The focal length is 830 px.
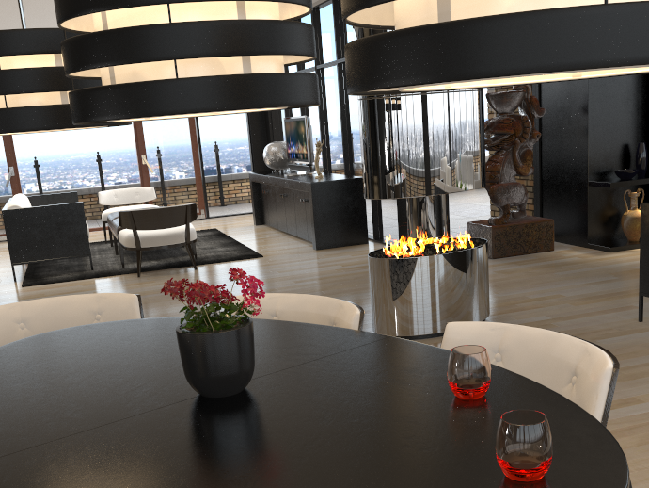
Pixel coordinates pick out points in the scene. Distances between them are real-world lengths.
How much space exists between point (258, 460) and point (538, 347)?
0.93 meters

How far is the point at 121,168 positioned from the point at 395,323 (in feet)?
34.7

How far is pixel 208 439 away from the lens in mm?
1683

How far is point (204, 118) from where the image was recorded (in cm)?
1336

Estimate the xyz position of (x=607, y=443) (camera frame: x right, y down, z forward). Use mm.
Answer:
(524, 367, 1501)

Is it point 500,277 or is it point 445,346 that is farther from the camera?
point 500,277

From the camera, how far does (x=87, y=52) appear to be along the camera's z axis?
1.65 meters

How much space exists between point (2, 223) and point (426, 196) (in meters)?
9.06

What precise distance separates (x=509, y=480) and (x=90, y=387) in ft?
3.87

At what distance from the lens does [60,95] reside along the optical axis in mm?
2399

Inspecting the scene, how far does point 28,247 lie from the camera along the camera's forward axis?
8745 millimetres

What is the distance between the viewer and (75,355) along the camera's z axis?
8.04 feet

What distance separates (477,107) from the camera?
5254mm

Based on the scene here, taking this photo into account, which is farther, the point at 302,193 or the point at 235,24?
the point at 302,193

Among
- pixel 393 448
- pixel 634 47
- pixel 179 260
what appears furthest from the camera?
pixel 179 260

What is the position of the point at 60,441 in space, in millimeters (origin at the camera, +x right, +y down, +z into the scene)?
(-564, 419, 1742)

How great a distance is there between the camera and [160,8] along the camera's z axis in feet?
5.44

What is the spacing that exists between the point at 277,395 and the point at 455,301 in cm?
344

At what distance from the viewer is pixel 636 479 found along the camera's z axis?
9.91 feet

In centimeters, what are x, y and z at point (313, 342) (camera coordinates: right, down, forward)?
(-3, 28, 238)

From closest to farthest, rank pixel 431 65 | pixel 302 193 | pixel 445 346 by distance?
pixel 431 65, pixel 445 346, pixel 302 193

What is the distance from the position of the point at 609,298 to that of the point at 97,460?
196 inches

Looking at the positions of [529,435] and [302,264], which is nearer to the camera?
[529,435]
